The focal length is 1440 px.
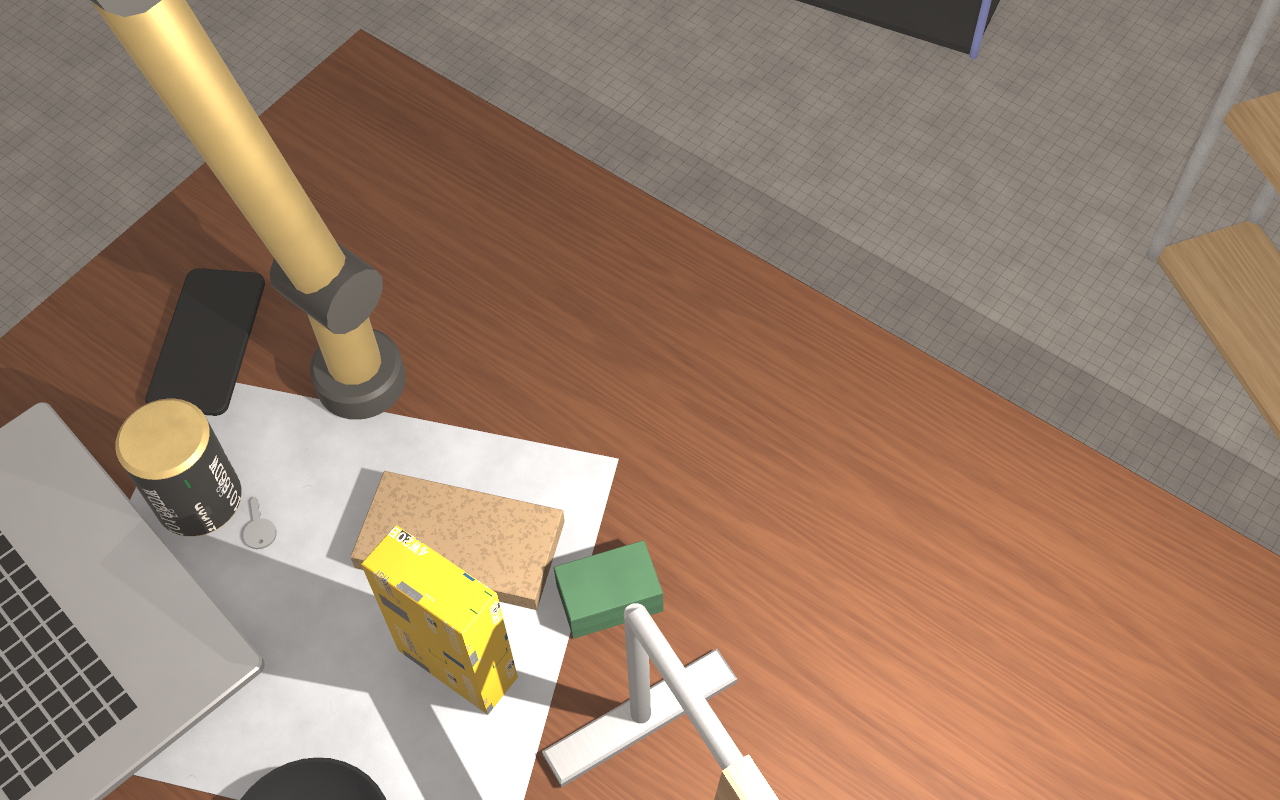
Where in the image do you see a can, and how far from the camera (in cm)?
[179,467], 113.0 cm

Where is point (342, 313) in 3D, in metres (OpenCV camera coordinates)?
(-0.236, -0.069, 1.147)

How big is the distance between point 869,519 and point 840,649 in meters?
0.12

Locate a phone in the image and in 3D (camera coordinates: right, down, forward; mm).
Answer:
(207,339), at (-394, -55, 1315)

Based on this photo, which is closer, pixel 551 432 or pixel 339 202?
pixel 551 432

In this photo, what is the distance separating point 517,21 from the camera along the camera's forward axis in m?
2.54

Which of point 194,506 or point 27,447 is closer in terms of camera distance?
point 194,506

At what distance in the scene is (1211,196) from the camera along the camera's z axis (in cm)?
231.3

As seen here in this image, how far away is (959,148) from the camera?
7.789ft

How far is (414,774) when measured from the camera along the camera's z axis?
3.644ft

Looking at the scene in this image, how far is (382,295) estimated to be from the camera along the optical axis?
1348 millimetres

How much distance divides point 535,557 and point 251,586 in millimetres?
238

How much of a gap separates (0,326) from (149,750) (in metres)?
1.32

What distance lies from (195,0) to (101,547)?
1653 millimetres

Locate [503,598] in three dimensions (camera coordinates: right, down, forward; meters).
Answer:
(-0.111, 0.161, 1.175)

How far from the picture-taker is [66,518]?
1218 millimetres

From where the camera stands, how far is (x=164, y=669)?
114.6 cm

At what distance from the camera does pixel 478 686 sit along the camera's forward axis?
1080 millimetres

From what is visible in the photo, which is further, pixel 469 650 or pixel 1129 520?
pixel 1129 520
